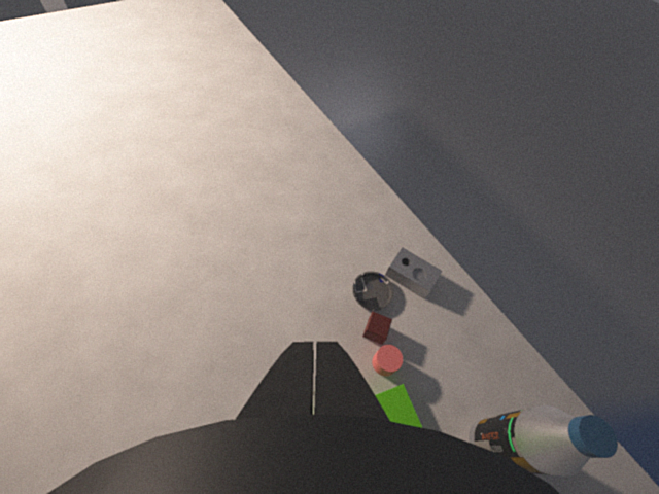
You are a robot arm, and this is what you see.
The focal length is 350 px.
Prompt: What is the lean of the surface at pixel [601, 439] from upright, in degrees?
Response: 90

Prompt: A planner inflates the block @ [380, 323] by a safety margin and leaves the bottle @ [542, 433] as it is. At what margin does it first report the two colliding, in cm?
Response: 14.3

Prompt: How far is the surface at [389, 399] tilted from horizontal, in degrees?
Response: 0

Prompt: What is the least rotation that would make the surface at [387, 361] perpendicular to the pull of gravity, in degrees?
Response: 0

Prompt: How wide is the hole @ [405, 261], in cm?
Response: 1.4

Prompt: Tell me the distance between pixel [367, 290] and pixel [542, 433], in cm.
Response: 26.3

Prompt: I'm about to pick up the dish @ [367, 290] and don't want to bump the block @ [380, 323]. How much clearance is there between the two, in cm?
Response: 1.0

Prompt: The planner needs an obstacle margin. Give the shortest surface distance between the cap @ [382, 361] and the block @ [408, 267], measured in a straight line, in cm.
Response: 9.8

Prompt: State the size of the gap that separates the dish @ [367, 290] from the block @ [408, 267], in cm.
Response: 0.7

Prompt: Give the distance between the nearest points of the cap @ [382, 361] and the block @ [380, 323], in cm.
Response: 0.8

